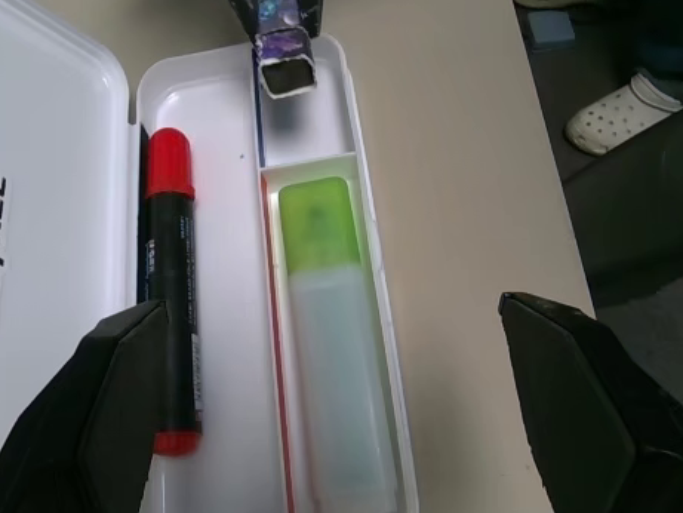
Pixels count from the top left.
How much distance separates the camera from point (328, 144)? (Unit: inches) 9.3 in
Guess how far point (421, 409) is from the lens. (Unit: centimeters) 19.1 cm
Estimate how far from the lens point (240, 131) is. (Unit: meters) 0.238 m
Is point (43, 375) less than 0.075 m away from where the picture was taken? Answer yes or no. no
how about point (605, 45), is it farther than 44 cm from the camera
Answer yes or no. yes
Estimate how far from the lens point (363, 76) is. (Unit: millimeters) 254 mm
